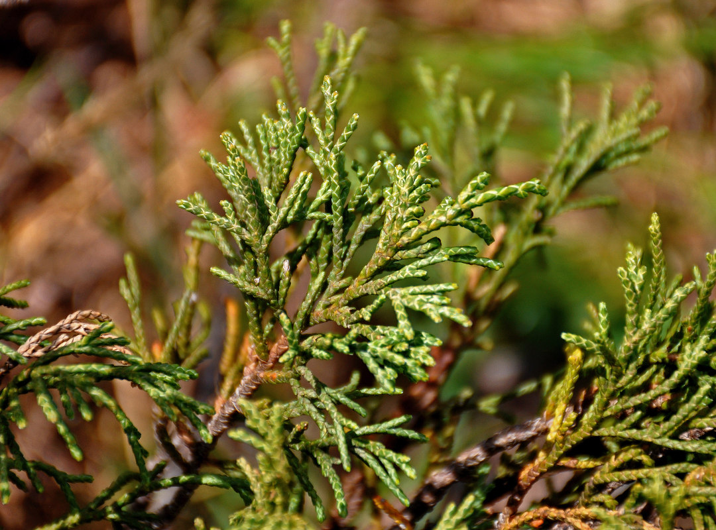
Please report the distance between the lens and the bare brown branch seen at (468,465). [centimeters] Digits only. -> 12.0
Please report the distance between the lens and the coniferous sprig seen at (339,266). [centimeters] Digits only. -> 10.9
Please report the distance between the lens and the twig seen at (216,432). [centimeters] Digits only. -> 11.7
Does the coniferous sprig seen at (339,266) have a width larger than 3 cm? (yes/no) -> yes
how long is the thing, the coniferous sprig seen at (339,266)
[centimeters] Digits only. -> 6.8
